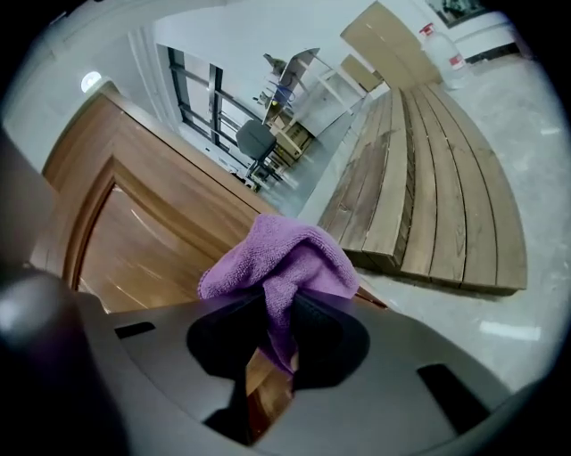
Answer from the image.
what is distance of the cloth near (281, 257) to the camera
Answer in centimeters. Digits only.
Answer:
9.5
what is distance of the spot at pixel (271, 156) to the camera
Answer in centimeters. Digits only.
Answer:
211.4
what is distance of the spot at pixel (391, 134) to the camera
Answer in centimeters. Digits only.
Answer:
50.0
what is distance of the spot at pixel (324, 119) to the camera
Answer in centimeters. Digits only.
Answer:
163.5
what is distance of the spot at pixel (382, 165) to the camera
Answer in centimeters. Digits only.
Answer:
45.2
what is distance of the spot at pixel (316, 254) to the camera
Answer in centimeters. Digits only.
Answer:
9.9
